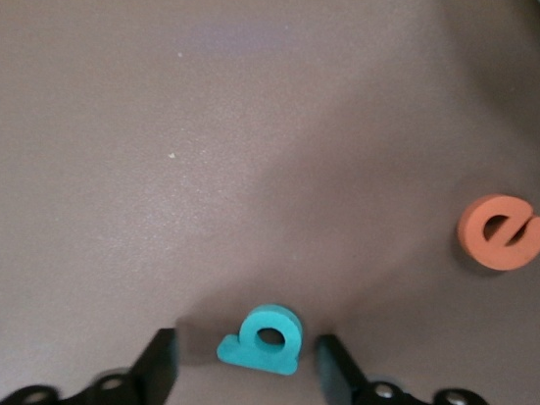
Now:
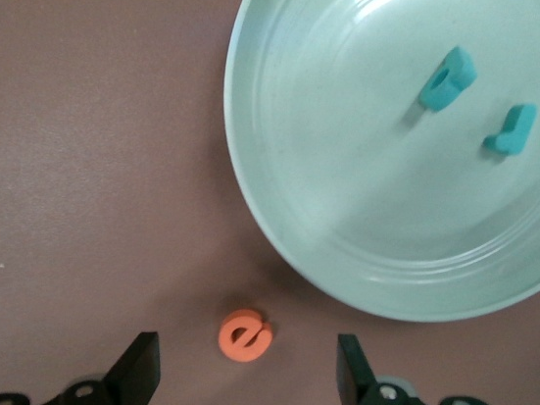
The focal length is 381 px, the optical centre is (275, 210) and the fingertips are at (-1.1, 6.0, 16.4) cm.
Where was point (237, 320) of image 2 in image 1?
[492, 202]
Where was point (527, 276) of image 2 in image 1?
out of view
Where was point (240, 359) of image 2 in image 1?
[499, 266]
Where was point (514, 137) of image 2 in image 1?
out of view
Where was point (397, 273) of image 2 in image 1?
out of view
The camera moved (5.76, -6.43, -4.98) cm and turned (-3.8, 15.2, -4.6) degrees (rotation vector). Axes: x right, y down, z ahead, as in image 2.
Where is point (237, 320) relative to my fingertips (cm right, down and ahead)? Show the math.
In image 1: (492, 202)
Lens distortion: small
Without the rotation = (492, 202) rotated by (3.8, -15.2, 4.6) degrees = (375, 191)
Shift in x = 375 − 237 = 138 px
Pixels from centre = 375 − 275 = 100 px
Depth = (focal length × move right − pixels from centre × move ahead) ÷ shift = (381 × 5.76 − 100 × (-4.98)) ÷ 138 = (2194.56 − (-498)) ÷ 138 = 2692.56 ÷ 138 = 19.5 cm
Right of the camera = (x − centre x) × depth ÷ focal length = (237 − 275) × 19.5 ÷ 381 = -1.9 cm
Down from the camera = (y − centre y) × depth ÷ focal length = (320 − 210) × 19.5 ÷ 381 = 5.6 cm
From the fingertips = (right, down, depth) − fingertips = (-1.9, 5.6, 19.5) − (-1.1, 6.0, 16.4) = (-0.8, -0.4, 3.1) cm
Between the fingers? no
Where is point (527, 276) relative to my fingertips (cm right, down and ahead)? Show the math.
In image 1: out of view, so can't triangulate
Depth by eye ≈ 18.7 cm
Right of the camera = (x − centre x) × depth ÷ focal length = (527 − 275) × 18.7 ÷ 381 = 12.4 cm
Down from the camera = (y − centre y) × depth ÷ focal length = (276 − 210) × 18.7 ÷ 381 = 3.2 cm
From the fingertips = (right, down, depth) − fingertips = (12.4, 3.2, 18.7) − (-1.1, 6.0, 16.4) = (13.5, -2.8, 2.3) cm
Between the fingers? no
